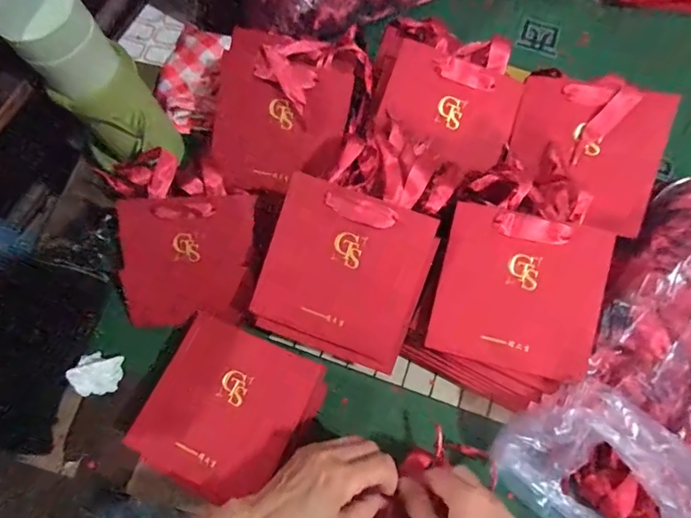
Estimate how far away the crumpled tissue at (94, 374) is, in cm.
47.2
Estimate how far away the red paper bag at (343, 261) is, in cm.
41.7
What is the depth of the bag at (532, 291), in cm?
40.5
